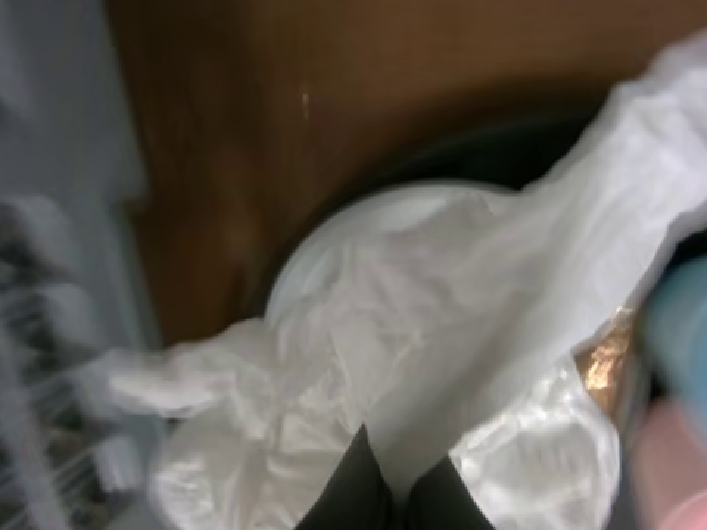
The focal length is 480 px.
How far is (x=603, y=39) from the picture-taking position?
0.211 meters

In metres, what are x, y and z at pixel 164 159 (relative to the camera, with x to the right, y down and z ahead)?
(-0.110, -0.062, 0.290)

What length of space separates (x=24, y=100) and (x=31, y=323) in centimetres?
10.6

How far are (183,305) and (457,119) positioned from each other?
0.198 metres

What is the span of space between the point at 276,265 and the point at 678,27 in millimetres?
234

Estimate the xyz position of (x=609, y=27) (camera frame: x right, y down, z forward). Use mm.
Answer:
(118, -110, 210)

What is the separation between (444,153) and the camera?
0.239 metres

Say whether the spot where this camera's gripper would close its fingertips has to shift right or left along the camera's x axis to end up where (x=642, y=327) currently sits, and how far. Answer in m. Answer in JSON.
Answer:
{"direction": "right", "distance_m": 0.139}

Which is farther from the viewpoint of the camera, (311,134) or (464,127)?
(311,134)

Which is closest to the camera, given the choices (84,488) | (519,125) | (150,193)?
(519,125)

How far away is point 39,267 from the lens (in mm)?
241

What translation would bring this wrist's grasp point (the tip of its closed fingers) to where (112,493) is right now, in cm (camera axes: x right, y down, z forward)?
(-13.4, 8.6, 16.8)

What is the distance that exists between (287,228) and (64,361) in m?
0.129

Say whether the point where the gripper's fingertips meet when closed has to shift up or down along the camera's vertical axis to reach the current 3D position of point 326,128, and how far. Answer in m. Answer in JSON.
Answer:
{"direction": "up", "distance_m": 0.108}

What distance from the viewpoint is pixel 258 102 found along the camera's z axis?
266mm

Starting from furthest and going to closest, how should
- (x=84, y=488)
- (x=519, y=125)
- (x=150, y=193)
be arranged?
(x=150, y=193), (x=84, y=488), (x=519, y=125)

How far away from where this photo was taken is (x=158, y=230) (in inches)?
11.85

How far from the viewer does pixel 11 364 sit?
229mm

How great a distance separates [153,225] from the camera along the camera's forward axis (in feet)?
0.989

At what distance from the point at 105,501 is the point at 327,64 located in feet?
0.837

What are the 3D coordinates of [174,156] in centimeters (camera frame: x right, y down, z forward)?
(-10.3, -6.3, 28.8)

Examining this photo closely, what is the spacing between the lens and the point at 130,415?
0.275m

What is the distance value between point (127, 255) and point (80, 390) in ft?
0.256

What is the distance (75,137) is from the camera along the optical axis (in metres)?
0.260

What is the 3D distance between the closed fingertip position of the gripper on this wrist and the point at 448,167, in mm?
173

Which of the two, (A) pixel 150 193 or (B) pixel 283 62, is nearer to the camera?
(B) pixel 283 62

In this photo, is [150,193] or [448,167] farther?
[150,193]
